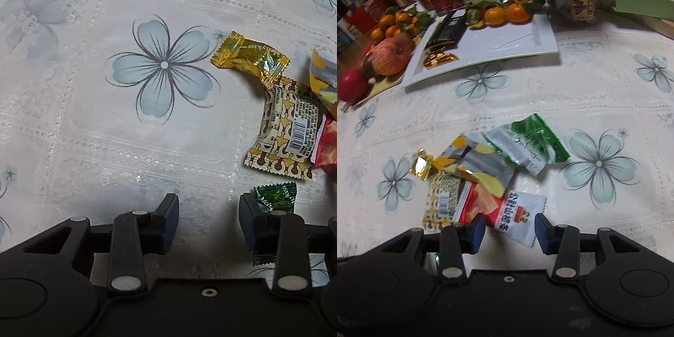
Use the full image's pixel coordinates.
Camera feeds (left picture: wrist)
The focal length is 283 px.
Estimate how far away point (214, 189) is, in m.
0.19
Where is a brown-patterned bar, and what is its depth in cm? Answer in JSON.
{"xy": [286, 129], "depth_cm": 18.8}
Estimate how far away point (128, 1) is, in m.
0.20
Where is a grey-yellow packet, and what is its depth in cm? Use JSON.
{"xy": [335, 92], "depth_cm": 19.5}
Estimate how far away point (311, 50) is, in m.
0.23
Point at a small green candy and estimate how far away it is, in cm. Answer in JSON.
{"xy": [275, 196], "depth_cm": 17.7}
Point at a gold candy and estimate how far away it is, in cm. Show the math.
Location: (249, 57)
Edges: (244, 72), (258, 41)
Span in the image = √((258 − 244)² + (72 − 41)²) = 34 px
Real span ≈ 2.5 cm
Distance from the camera = focal length × real span / span in the image = 283 × 2.5 / 34 = 20.8 cm
